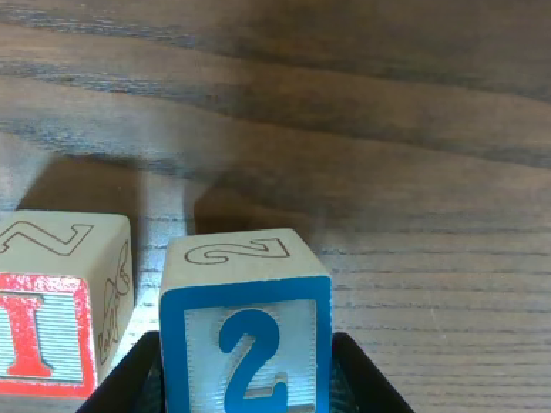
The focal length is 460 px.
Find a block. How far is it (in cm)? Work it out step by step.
Pixel: (245, 306)
Endpoints: (162, 339), (331, 326)
Span in pixels = √((331 − 162)² + (339 − 326)²) = 169 px
Actual span ≈ 3.0 cm
Distance from the camera = focal length × actual span / span in pixels = 460 × 3.0 / 169 = 8.2 cm
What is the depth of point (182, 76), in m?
0.102
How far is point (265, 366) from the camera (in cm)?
8.2
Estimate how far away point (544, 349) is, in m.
0.125
